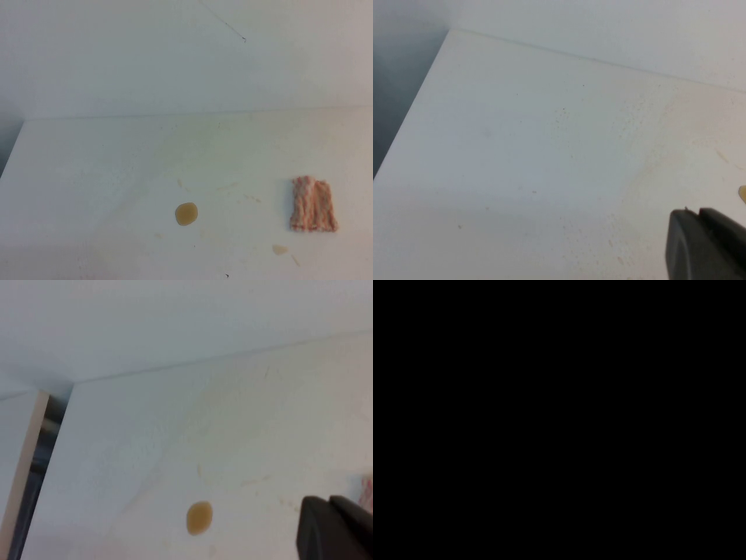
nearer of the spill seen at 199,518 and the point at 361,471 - the point at 361,471
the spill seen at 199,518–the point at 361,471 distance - 8.3 inches
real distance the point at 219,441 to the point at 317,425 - 5.4 inches
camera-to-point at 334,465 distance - 16.4 inches
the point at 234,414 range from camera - 20.4 inches
